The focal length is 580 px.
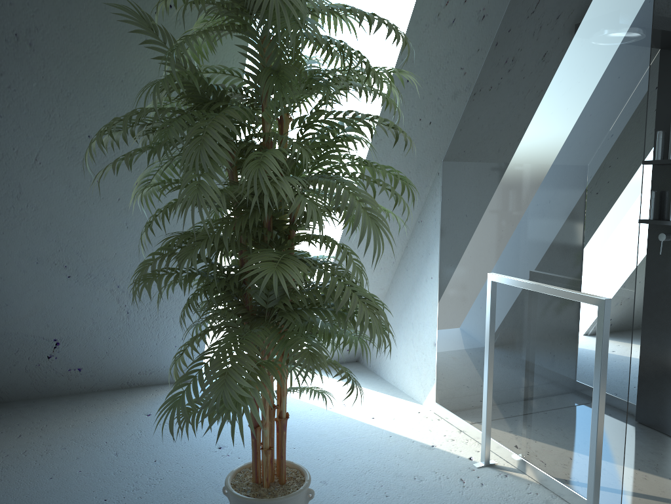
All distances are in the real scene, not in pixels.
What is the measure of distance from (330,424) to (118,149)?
1696mm

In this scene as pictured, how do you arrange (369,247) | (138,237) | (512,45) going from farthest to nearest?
(369,247) > (138,237) > (512,45)

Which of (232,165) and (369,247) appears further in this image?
(369,247)

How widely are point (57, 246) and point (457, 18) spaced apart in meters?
2.06

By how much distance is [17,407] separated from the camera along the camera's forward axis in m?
3.21

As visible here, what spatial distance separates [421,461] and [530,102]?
1.63m

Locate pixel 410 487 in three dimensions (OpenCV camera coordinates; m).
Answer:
(0.31, 0.97, 2.39)

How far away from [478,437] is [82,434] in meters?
1.94

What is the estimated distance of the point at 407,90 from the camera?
2670 mm

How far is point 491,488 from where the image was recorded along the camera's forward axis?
239cm

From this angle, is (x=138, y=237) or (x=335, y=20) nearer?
(x=335, y=20)

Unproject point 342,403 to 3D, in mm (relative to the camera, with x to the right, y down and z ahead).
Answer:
(39, 864, 3311)

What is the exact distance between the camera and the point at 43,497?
7.52 feet

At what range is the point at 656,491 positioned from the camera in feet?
7.80

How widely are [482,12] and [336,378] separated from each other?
2.32m

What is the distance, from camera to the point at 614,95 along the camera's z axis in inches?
79.5

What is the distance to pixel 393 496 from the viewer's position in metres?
2.32

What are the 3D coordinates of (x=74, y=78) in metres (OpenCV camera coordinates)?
(-0.98, -0.65, 2.18)

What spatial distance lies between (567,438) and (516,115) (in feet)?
4.41

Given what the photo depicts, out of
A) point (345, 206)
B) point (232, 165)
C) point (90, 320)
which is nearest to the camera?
point (345, 206)

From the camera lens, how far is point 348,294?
153 centimetres

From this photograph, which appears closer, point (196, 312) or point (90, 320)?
point (196, 312)

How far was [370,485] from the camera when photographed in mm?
2406
